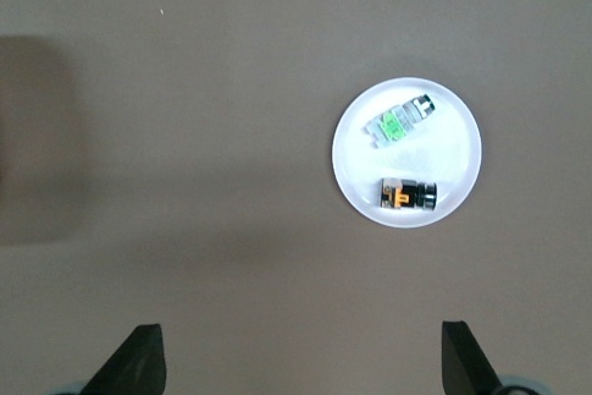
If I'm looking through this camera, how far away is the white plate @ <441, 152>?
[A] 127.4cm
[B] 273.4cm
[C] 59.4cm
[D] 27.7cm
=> C
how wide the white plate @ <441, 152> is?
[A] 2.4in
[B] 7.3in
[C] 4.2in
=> B
